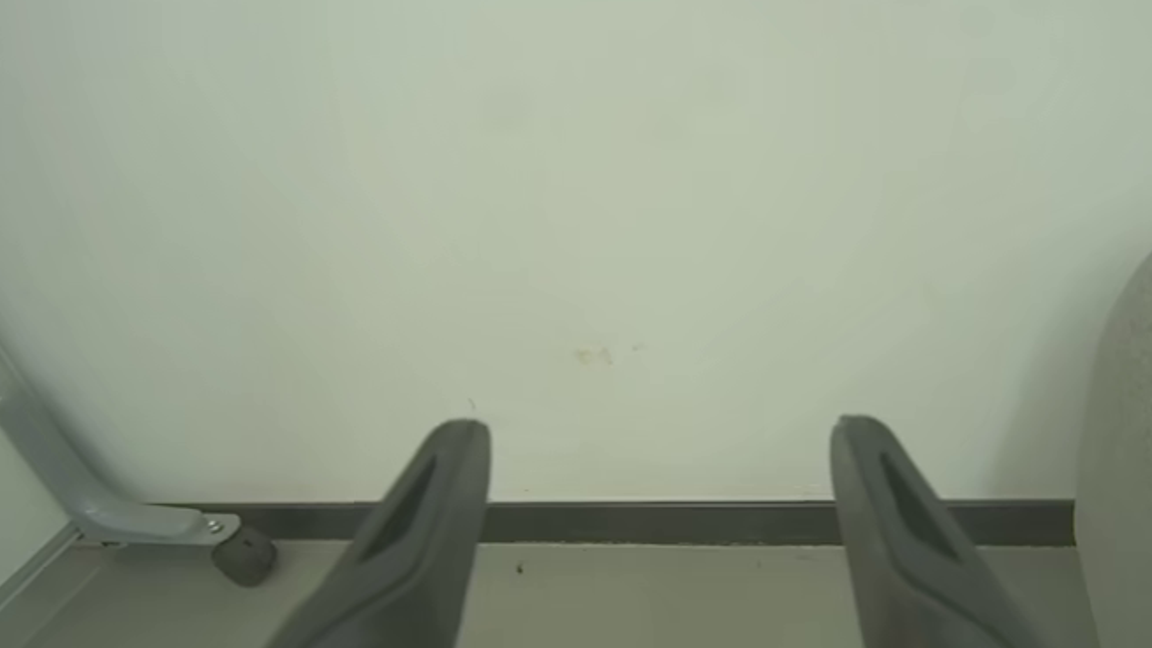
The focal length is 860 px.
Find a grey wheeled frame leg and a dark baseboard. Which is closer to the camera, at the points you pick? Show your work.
Grey wheeled frame leg: at (108, 515), depth ≈ 87.4 cm
Dark baseboard: at (1010, 523), depth ≈ 68.6 cm
Depths: 68.6 < 87.4
Closer to the camera: dark baseboard
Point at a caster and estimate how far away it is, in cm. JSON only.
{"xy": [242, 553], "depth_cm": 84.6}
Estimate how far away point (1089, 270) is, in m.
0.55
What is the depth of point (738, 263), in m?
0.60
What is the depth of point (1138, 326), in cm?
43.2
